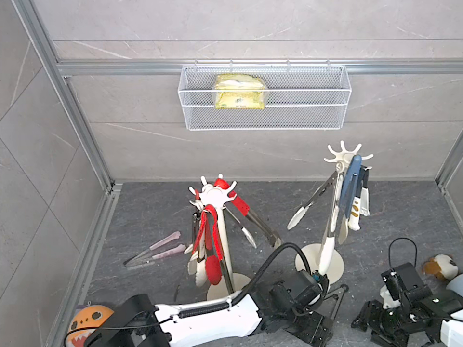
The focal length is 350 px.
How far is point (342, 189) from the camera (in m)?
0.720
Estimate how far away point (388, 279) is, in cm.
69.7
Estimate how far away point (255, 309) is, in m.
0.584
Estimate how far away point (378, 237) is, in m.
1.084
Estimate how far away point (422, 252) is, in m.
1.053
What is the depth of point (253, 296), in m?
0.607
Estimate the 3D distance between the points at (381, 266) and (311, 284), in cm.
45.9
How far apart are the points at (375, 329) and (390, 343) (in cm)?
4.6
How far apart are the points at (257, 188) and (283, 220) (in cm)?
16.9
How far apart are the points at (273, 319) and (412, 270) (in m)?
0.290
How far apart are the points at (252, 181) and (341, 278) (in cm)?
46.4
